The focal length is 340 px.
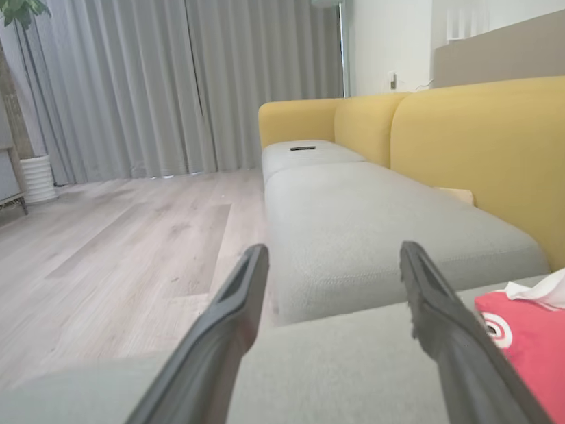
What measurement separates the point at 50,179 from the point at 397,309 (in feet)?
10.733

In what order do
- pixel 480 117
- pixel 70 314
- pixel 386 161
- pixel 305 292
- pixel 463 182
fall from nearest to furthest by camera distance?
1. pixel 305 292
2. pixel 480 117
3. pixel 463 182
4. pixel 70 314
5. pixel 386 161

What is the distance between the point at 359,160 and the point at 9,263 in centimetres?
178.1

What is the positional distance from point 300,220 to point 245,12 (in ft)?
10.439

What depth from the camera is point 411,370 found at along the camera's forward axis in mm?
308

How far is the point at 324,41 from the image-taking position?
11.420 ft

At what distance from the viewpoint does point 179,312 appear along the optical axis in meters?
1.168

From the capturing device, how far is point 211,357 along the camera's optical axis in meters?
0.070

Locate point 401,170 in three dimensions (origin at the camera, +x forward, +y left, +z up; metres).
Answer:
(1.493, -0.548, 0.194)

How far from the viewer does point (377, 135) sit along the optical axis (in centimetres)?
172.7

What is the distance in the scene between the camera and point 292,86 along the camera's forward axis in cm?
357.4

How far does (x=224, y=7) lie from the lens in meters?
3.329

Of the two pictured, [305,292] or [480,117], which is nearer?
[305,292]

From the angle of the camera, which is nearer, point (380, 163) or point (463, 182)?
point (463, 182)

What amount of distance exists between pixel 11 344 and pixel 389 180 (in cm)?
132.0

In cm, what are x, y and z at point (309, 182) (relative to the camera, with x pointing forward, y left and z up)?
(120.2, -9.7, 10.5)

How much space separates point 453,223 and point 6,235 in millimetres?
2513

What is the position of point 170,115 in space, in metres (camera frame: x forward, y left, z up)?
(3.555, 1.098, 0.962)

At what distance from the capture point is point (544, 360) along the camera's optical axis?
240 mm

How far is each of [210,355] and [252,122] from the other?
3.716 metres

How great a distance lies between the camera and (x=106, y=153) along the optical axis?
3.616 m

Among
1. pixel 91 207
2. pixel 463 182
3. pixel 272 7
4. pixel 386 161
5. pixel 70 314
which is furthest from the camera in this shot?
pixel 272 7
